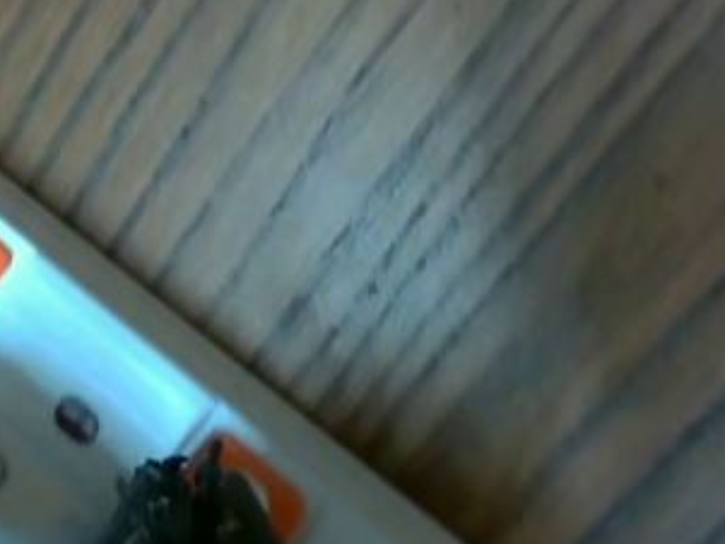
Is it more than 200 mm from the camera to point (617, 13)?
No
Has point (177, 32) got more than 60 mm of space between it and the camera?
Yes
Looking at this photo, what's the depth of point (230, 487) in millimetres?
It's 86 mm away.
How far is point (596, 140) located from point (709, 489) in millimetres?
approx 47 mm
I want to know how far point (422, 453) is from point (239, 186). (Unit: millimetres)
The distance is about 48 mm.
